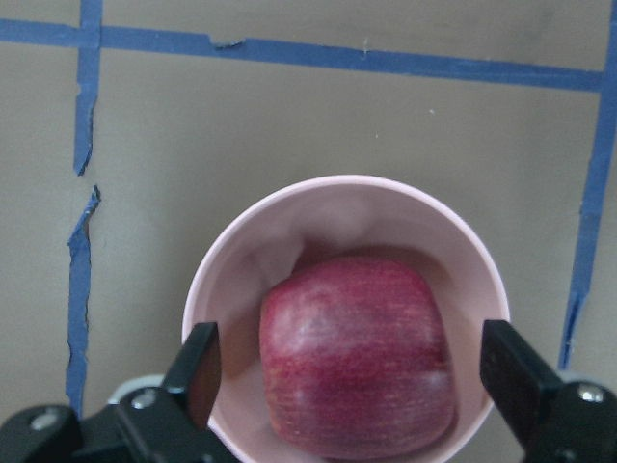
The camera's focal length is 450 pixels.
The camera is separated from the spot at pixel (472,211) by 22 cm.
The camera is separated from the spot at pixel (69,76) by 21 cm.
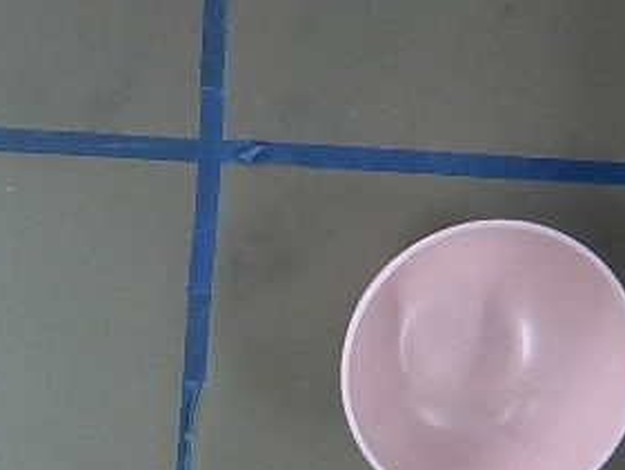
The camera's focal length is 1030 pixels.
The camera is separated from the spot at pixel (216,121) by 44 cm.
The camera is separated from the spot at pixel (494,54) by 45 cm.
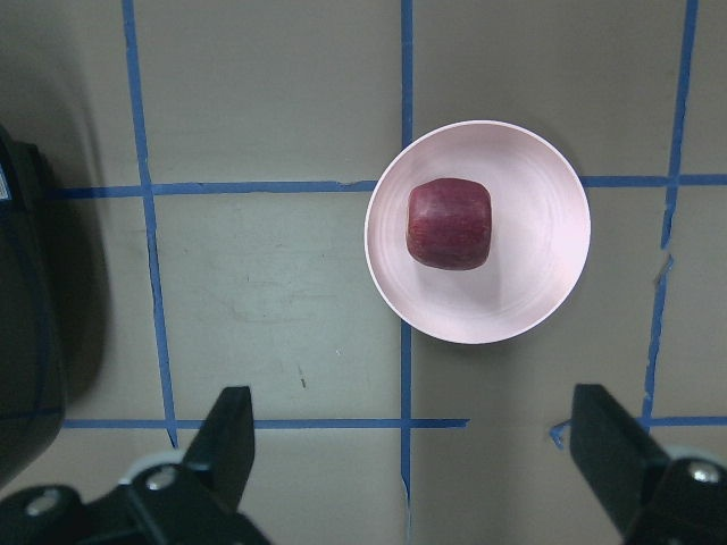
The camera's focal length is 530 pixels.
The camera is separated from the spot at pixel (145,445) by 55 cm.
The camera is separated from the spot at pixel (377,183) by 48 cm.
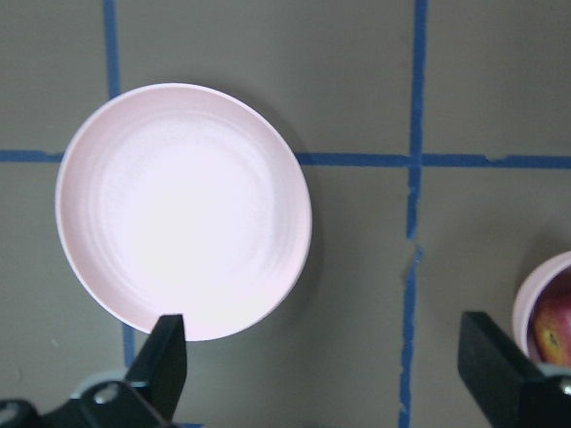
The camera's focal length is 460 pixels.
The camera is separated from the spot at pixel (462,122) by 35 cm.
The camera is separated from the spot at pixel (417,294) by 38 cm.
